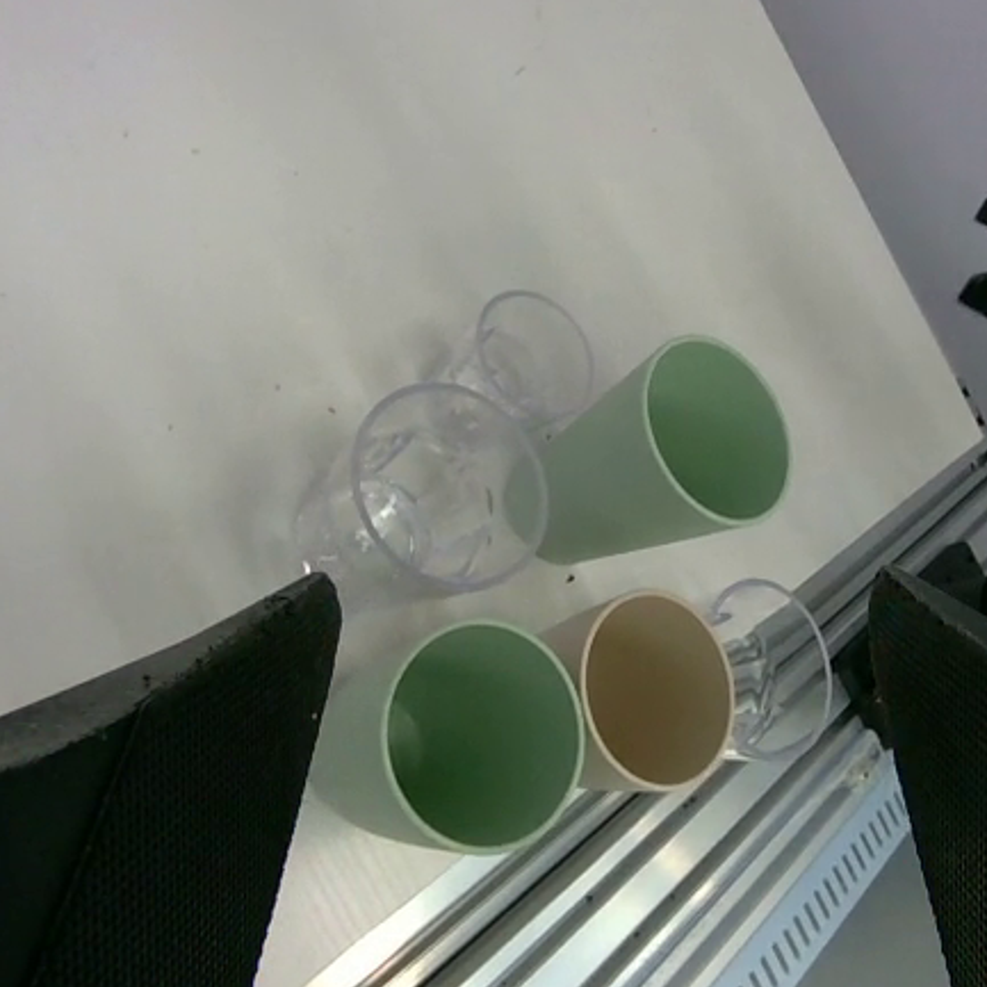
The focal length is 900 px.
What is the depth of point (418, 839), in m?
0.287
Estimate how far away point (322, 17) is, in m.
0.485
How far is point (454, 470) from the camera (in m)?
0.421
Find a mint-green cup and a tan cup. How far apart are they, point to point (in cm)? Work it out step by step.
Mint-green cup: pixel (700, 402), depth ≈ 42.3 cm
Tan cup: pixel (646, 659), depth ≈ 39.1 cm
Offset in the image plane ≈ 11.8 cm
Depth offset = 42.3 - 39.1 = 3.2 cm
Distance = sqrt(offset in the image plane^2 + depth offset^2) = sqrt(11.8^2 + 3.2^2) = 12.2 cm
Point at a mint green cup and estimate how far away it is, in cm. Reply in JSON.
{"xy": [447, 739], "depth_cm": 37.4}
